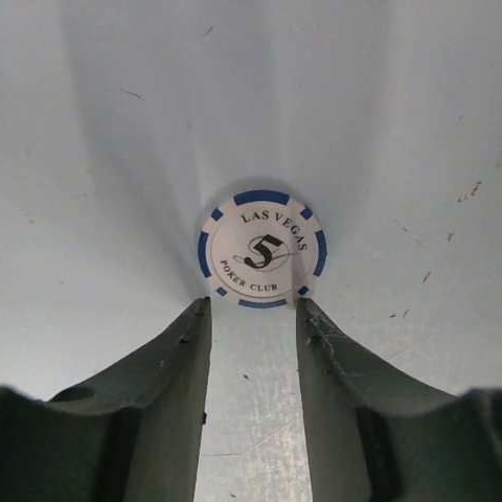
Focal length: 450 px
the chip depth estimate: 5 inches
